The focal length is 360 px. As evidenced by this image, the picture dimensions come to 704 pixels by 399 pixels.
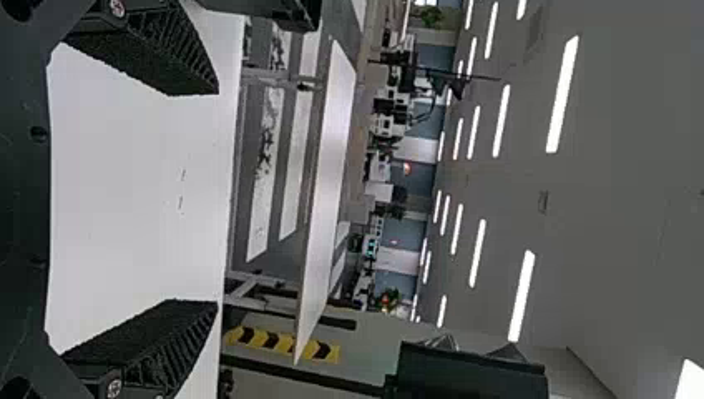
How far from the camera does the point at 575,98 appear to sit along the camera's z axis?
374.5cm

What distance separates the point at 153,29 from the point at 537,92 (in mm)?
5569

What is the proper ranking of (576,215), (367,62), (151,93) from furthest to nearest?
(367,62) → (576,215) → (151,93)

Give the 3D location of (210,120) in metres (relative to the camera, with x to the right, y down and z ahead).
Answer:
(-0.204, -0.111, 0.515)

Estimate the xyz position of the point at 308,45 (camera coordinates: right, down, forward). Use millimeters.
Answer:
(-415, -1429, 3372)

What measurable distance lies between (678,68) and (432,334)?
8.337 ft

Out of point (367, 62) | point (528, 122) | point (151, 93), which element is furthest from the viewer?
point (367, 62)

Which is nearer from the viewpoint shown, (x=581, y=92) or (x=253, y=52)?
(x=253, y=52)

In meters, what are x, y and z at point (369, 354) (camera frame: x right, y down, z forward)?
(0.122, 1.112, 2.542)

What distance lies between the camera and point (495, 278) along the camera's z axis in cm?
541.8

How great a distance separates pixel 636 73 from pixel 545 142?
161.7 cm

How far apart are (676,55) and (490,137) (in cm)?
483.8

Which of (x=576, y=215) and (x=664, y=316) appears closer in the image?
(x=664, y=316)

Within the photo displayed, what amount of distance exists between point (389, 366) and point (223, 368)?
119.1 centimetres

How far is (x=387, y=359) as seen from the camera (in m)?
2.525

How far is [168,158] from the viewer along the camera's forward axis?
1.430 feet

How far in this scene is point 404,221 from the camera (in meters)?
13.537

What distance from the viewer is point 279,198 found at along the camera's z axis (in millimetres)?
3200

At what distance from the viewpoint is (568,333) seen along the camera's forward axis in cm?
313.7

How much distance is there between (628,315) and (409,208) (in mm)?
10974

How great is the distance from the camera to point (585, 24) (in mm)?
3775

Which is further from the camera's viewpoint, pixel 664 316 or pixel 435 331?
pixel 435 331

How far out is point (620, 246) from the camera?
8.647 feet
